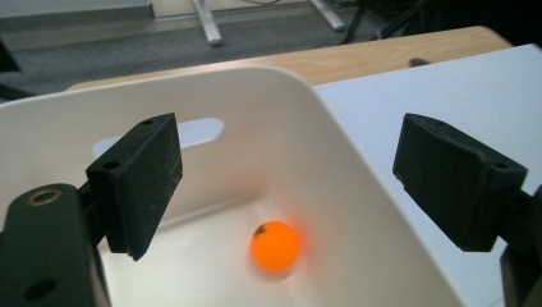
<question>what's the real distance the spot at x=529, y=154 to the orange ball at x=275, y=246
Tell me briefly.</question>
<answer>Best guess: 377 millimetres.</answer>
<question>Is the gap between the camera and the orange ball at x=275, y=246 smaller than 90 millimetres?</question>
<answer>no</answer>
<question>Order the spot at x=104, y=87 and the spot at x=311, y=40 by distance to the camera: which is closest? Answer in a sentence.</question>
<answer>The closer one is the spot at x=104, y=87.</answer>
